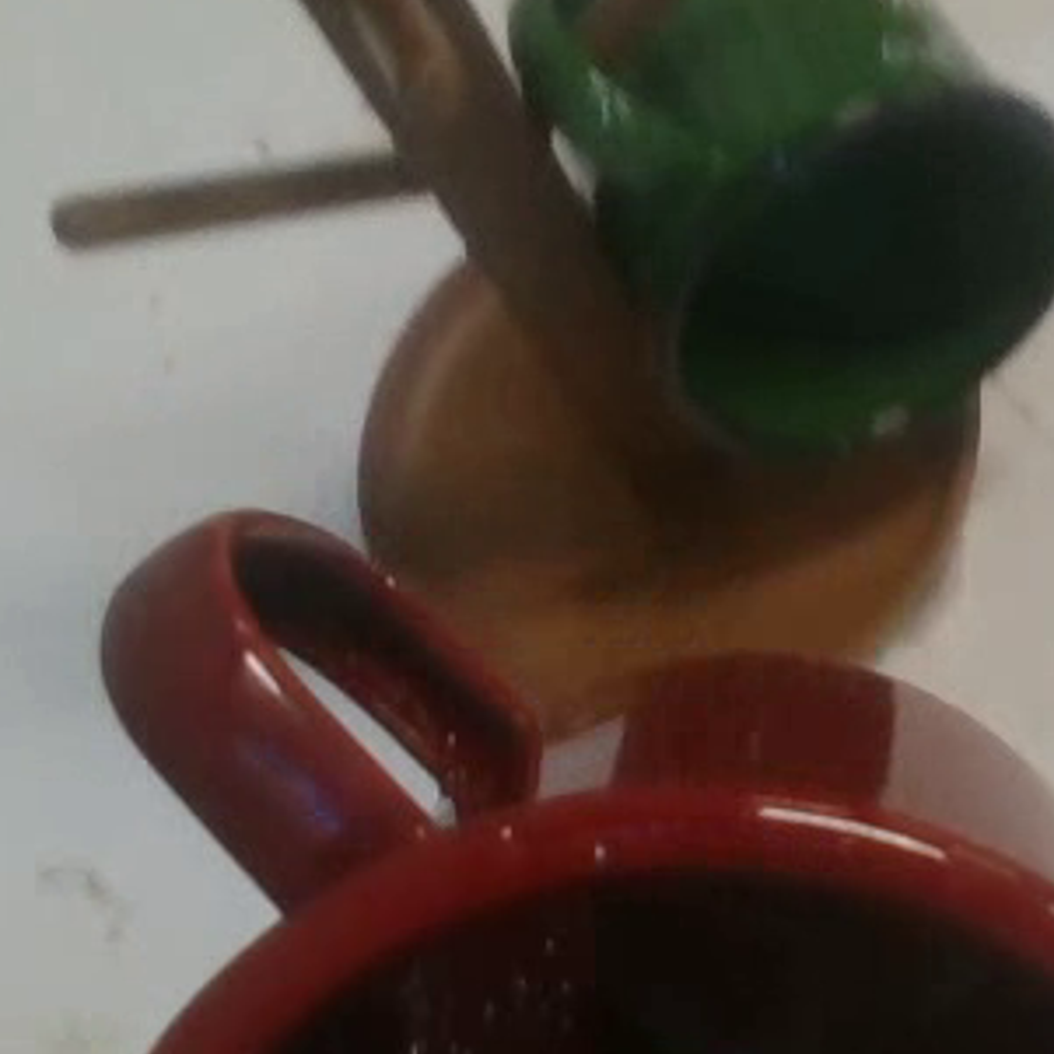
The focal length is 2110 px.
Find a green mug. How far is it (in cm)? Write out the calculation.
Position in the image: (838, 211)
Edges: (613, 258), (983, 73)
Size in pixels = sqrt((983 - 613)^2 + (258 - 73)^2) = 414 px
Real size ≈ 7.6 cm
Distance from the camera = focal length * real size / size in pixels = 2110 * 7.6 / 414 = 38.7 cm
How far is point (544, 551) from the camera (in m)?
0.491
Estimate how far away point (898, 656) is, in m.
0.486
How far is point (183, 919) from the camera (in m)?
0.503
